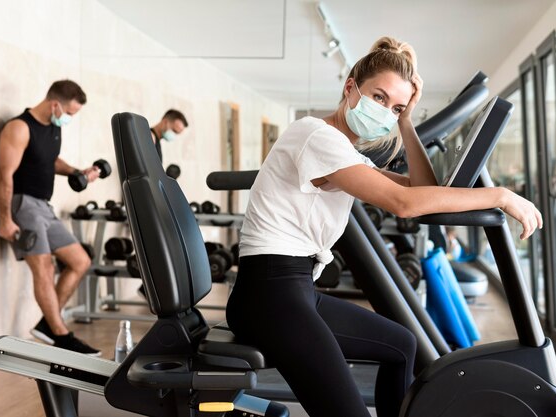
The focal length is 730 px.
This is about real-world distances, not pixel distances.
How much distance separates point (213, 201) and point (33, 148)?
161 cm

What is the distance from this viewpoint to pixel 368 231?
2.41m

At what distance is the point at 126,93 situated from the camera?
16.8ft

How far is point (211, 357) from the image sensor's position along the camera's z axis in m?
1.54

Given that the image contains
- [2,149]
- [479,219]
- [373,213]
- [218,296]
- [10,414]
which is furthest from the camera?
[218,296]

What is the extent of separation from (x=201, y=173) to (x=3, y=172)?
172 cm

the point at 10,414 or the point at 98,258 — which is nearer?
the point at 10,414

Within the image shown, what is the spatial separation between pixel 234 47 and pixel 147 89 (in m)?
0.69

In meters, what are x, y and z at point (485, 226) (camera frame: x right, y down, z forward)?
(0.41, 0.04, 1.44)

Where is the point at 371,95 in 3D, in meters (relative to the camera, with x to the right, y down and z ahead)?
(0.20, -0.24, 1.54)

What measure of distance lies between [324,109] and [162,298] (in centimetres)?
377

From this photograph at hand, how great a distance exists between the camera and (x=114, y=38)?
16.7 ft

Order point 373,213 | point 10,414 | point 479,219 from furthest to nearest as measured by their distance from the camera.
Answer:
point 373,213 > point 10,414 > point 479,219

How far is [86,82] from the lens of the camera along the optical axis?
4995mm

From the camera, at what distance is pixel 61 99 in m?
3.85

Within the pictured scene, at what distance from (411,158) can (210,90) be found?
3578 millimetres

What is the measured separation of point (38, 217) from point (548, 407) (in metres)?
2.95

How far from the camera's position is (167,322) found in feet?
5.27

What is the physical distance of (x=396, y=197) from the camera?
1.36 m

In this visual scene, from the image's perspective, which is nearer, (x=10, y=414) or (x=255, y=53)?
(x=10, y=414)

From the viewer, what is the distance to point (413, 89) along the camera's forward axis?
1590 mm

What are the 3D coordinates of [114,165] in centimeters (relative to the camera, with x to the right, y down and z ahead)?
(-119, -31, 533)

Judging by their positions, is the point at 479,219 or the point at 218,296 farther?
the point at 218,296
